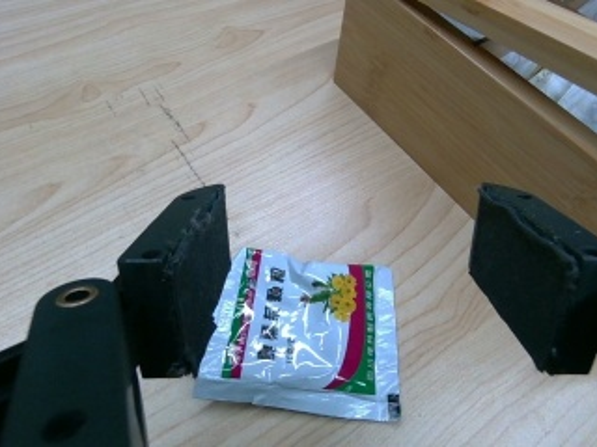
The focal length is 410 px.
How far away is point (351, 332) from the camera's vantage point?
0.567 ft

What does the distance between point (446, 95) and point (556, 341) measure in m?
0.149

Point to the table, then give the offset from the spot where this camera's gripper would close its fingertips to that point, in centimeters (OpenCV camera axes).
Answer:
(69, 112), offset (-14.5, -6.0, 13.7)

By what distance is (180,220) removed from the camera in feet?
0.295

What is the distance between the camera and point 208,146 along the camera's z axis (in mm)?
235

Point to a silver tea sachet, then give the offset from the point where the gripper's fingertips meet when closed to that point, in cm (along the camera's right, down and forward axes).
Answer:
(303, 332), offset (-1.0, 5.0, 6.3)

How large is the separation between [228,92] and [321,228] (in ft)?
0.373

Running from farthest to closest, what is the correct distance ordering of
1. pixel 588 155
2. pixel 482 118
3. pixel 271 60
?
pixel 271 60, pixel 482 118, pixel 588 155

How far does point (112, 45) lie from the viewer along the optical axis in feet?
0.908

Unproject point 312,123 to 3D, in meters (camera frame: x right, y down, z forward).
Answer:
(0.009, -0.061, 0.249)

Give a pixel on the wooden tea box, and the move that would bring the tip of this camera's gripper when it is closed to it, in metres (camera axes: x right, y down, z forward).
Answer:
(489,120), offset (0.075, -0.043, 0.071)

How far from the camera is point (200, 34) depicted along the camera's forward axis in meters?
0.289

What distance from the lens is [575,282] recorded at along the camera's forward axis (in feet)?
0.225

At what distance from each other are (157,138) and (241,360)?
140 mm

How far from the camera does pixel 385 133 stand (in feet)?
0.811

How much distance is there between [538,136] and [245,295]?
0.141m

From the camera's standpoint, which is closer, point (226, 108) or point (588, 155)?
point (588, 155)

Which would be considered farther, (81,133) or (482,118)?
(81,133)

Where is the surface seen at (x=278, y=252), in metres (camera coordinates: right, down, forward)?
(-0.009, 0.014, 0.191)

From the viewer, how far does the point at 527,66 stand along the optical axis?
0.600ft
